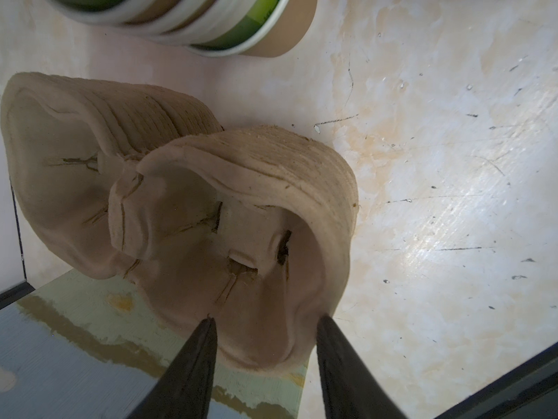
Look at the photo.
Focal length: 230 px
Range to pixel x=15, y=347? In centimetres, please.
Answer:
13.8
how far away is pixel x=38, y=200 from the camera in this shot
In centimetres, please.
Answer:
14.6
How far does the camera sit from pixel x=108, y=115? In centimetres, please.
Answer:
10.8
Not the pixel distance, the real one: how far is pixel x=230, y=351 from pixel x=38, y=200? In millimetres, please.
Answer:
158
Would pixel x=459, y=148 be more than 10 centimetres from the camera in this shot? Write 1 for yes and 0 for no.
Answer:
1
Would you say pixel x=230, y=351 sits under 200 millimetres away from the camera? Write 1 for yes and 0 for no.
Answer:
1
